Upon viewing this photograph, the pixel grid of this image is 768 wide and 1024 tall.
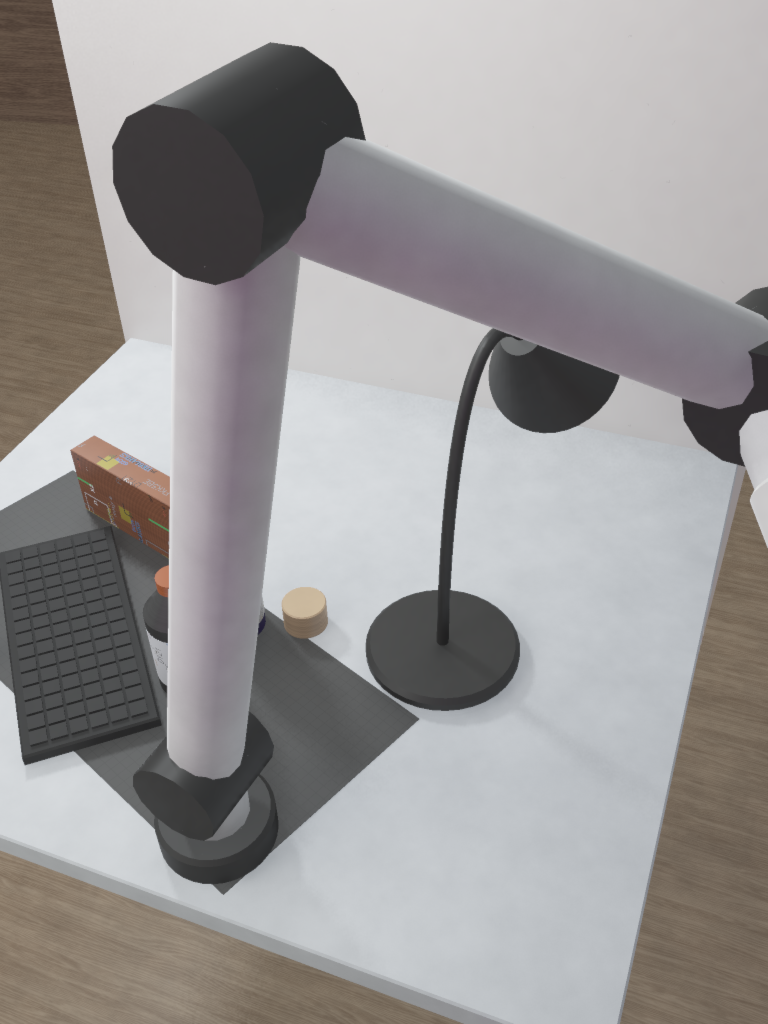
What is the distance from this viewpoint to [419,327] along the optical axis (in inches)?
54.01

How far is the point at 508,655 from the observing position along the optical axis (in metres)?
1.058

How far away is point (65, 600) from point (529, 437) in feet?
1.992

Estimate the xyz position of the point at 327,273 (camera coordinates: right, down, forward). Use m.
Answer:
(-0.073, -0.310, 1.371)

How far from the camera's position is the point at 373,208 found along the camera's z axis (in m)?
0.481

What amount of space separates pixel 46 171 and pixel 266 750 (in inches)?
158.78

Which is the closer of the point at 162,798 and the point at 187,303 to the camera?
the point at 187,303

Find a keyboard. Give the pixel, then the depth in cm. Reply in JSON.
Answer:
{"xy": [73, 646], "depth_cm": 108.6}

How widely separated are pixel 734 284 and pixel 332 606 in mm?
574

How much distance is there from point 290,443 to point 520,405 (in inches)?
17.79

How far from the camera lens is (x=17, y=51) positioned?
456.1 cm

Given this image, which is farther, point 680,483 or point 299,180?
point 680,483

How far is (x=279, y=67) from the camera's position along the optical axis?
1.522 feet

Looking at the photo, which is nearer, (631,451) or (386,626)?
(386,626)

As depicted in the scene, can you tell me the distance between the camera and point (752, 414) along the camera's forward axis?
0.618 metres

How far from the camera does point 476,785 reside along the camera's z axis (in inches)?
37.98

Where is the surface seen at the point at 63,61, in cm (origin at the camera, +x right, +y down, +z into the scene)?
(-137.9, -193.9, 454.1)

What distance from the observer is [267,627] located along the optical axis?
111.9 centimetres
